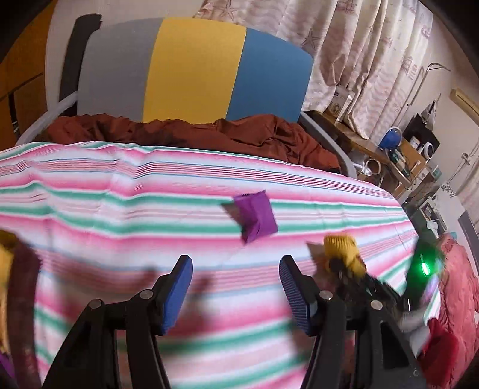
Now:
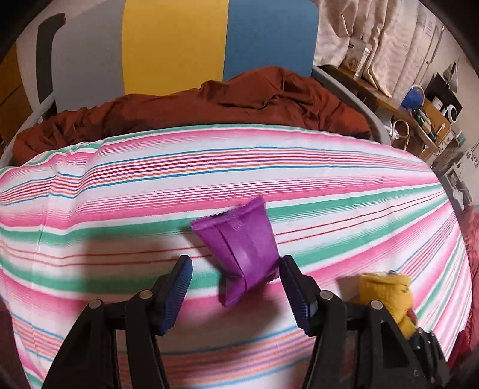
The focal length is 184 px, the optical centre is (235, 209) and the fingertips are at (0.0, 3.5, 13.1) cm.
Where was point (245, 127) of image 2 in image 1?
[250, 157]
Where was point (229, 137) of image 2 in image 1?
[241, 161]
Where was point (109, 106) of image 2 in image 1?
[160, 124]
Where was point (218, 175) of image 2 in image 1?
[238, 181]
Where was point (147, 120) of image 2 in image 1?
[188, 141]
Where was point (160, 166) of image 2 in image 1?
[203, 171]
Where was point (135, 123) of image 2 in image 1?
[179, 140]
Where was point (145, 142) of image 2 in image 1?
[190, 155]
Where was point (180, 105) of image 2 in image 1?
[209, 135]
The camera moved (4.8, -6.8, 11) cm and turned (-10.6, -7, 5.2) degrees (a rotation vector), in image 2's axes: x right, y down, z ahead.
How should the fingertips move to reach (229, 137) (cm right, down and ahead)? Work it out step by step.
In image 1: (241, 161)
Lens distortion: small
Corrected for the turn = (241, 161) rotated by (10.6, 7, -5.2) degrees = (259, 120)
Parallax in x = 259 - 229 = 30 px
Pixels from centre = 259 - 235 = 24 px
Depth = (focal length * move right - pixels from centre * move ahead) / parallax = (184 * 4.8 - 24 * 11) / 30 = (883.2 - 264) / 30 = 619.2 / 30 = 20.6 cm
Right of the camera ≈ -0.7 cm
Down from the camera ≈ -8.5 cm
Offset = (right, down, depth) - fingertips = (-0.7, -8.5, 20.6) - (0.0, 3.5, 13.1) = (-0.7, -12.0, 7.5) cm
If I closed now, would that point be between the fingertips? no
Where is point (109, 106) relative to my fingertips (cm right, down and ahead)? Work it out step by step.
In image 1: (160, 124)
Lens distortion: too large to triangulate
Depth by eye ≈ 17.3 cm
Right of the camera ≈ -16.7 cm
Down from the camera ≈ -13.5 cm
Offset = (right, down, depth) - fingertips = (-16.7, -13.5, 17.3) - (0.0, 3.5, 13.1) = (-16.7, -17.0, 4.2) cm
If I closed now, would that point be between the fingertips? no
